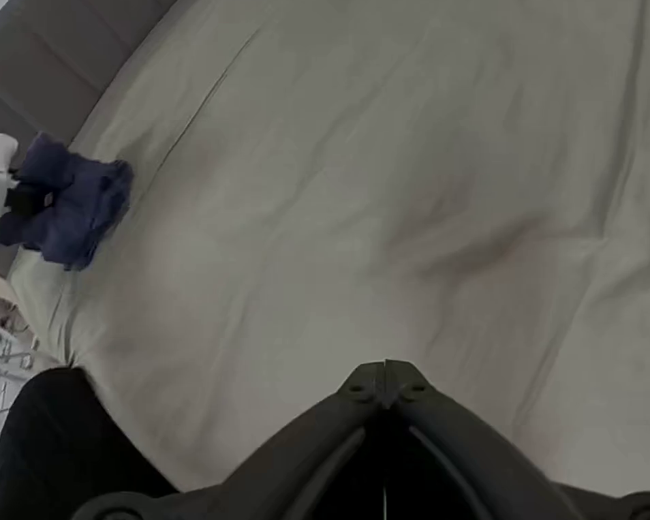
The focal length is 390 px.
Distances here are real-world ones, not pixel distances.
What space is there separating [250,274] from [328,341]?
9.6cm

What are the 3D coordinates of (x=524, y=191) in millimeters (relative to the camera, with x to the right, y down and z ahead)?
(132, -43, 229)

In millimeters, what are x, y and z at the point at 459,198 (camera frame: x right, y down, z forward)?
(92, -41, 252)

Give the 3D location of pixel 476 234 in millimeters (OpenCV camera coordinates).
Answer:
(98, -15, 237)

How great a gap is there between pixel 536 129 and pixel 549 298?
126 mm

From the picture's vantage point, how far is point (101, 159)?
609mm

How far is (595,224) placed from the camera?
198mm

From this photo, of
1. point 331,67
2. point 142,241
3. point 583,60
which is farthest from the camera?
point 142,241

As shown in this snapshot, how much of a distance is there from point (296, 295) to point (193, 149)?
26.0 cm

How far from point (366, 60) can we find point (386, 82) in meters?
0.05

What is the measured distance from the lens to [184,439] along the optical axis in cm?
30.0

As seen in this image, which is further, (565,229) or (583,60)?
(583,60)

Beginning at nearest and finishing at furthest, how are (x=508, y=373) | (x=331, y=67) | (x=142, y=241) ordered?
(x=508, y=373)
(x=331, y=67)
(x=142, y=241)

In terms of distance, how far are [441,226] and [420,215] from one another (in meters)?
0.02

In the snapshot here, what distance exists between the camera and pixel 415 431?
7.9 centimetres

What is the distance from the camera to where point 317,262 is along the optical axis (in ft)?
0.96

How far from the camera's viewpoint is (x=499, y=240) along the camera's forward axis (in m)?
0.23

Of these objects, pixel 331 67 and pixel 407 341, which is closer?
pixel 407 341

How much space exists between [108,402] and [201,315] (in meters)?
0.17

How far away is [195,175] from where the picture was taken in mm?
419

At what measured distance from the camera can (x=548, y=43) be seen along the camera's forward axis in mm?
256

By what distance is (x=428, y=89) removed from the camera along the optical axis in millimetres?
300
